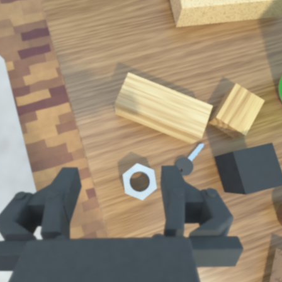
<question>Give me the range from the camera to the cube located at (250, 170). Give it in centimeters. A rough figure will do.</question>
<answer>About 19 centimeters</answer>
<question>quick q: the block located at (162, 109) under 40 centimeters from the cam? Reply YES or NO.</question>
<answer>YES</answer>
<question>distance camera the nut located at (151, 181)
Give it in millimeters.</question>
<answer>About 204 millimeters</answer>
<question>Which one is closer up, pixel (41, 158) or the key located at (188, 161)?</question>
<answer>The key located at (188, 161)</answer>
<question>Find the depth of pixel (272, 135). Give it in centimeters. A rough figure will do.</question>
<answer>About 24 centimeters</answer>
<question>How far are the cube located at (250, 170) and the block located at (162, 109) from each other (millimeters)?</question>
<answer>About 100 millimeters</answer>
